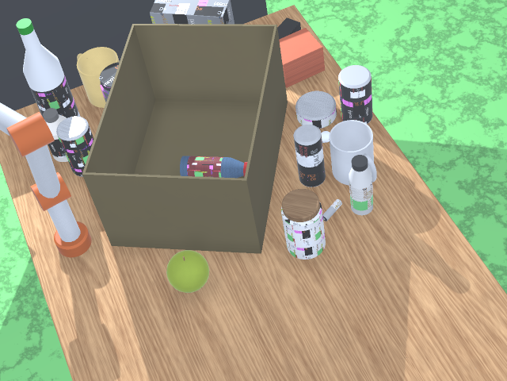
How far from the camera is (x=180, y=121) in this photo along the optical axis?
2046 mm

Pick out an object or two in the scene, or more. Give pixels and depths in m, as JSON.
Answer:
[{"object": "can", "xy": [310, 155], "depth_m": 1.811}]

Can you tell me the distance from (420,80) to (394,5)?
377 mm

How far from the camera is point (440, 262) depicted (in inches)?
68.54

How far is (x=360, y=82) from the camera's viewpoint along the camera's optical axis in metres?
1.884

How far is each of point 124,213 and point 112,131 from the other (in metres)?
0.172

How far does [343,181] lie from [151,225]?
15.43 inches

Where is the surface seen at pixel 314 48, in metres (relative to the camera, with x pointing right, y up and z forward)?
(0.132, 0.305, 2.038)

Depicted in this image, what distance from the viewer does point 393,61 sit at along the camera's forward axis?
3.075 meters

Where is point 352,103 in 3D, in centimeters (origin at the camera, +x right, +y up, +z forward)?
(20.2, 17.6, 191.8)

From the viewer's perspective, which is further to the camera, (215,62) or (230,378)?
(215,62)

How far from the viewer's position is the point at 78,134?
6.204 ft

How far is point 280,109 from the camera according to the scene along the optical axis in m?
1.962

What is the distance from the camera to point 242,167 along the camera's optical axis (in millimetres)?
1894

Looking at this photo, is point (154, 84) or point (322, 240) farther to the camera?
point (154, 84)

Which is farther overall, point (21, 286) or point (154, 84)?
point (21, 286)

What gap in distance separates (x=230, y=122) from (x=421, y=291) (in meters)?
0.576

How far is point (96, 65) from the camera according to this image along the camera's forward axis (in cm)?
212.0
